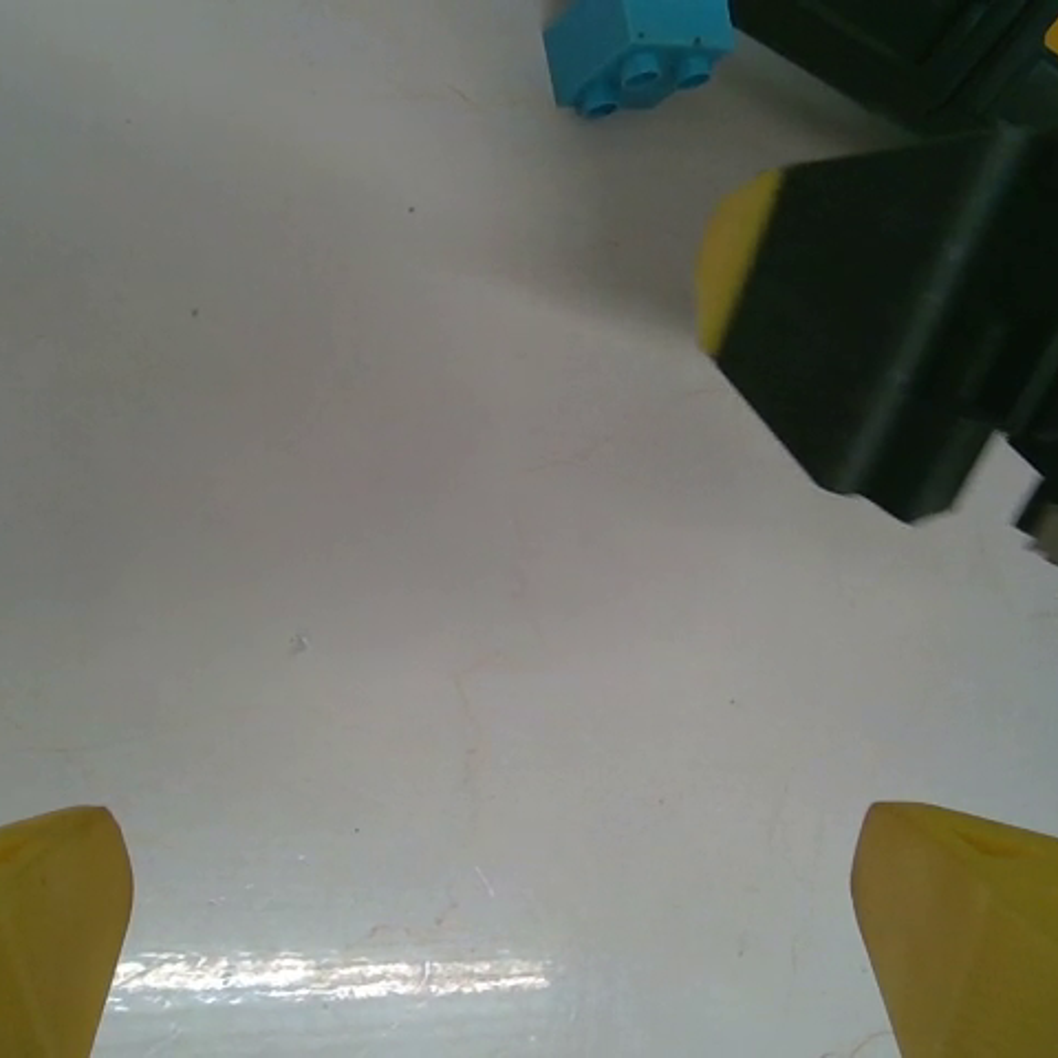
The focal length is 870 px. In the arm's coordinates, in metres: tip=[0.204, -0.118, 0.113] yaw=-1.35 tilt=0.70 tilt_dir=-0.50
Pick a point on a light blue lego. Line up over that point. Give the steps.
Light blue lego: at (618, 54)
Going straight down, the gripper lands at: (258, 721)
Error right in the image ≈ 0.075 m
Error up in the image ≈ 0.149 m
Image right, in the arm's axes = (cos(yaw), sin(yaw)) = (cos(-1.35), sin(-1.35)) = (0.219, -0.976)
Image up, in the arm's axes = (-sin(yaw), cos(yaw)) = (0.976, 0.219)
Move = error right * image right + error up * image up = 0.075 * (0.219, -0.976) + 0.149 * (0.976, 0.219) = (0.162, -0.041) m
Goal = tip + move = (0.204, -0.118) + (0.162, -0.041) = (0.366, -0.159) m
Distance to move = sqrt(0.162^2 + (-0.041)^2) = 0.167 m
Lined up before moving (within 0.02 m)? 0.167 >= 0.02, so no
